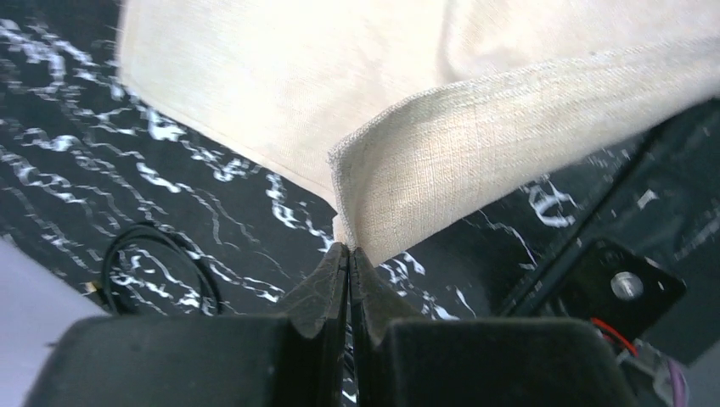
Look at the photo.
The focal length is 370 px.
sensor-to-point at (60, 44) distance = 37 cm
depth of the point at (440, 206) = 18 cm
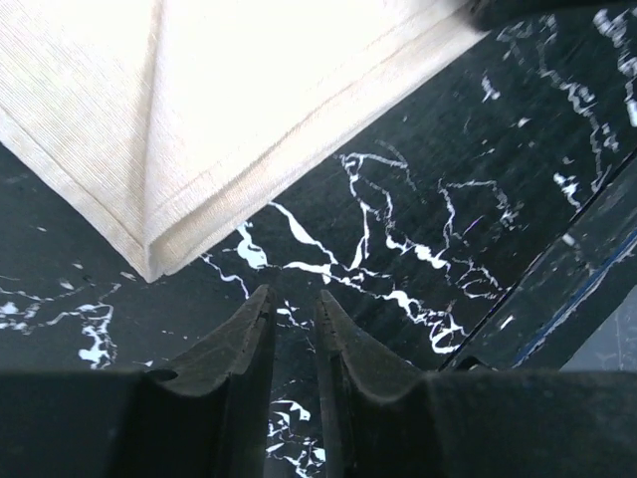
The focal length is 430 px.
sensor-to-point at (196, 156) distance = 19 cm
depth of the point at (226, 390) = 6 cm
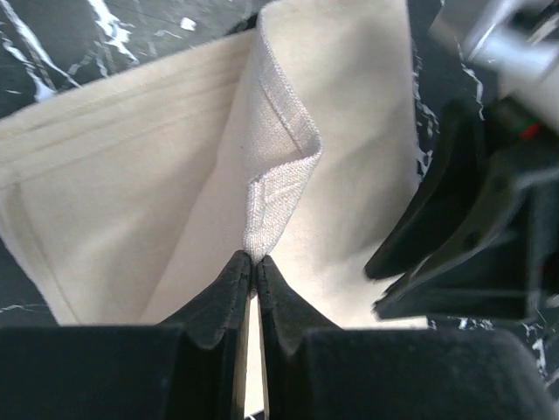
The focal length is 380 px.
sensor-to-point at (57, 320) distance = 21 cm
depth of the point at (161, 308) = 23 cm
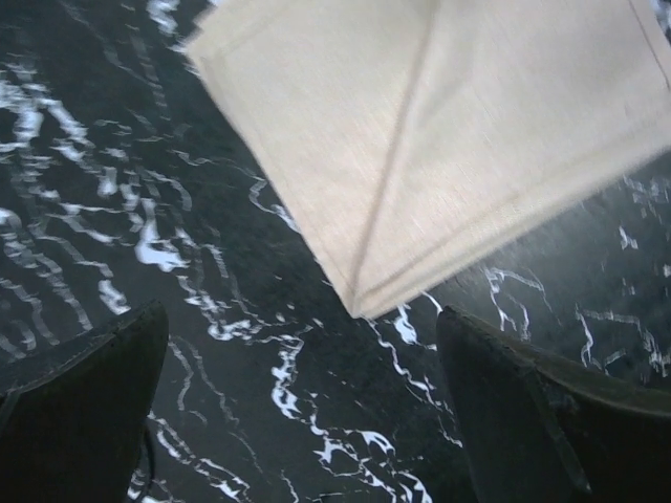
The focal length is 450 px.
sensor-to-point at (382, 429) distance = 34 cm
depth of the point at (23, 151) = 33 cm
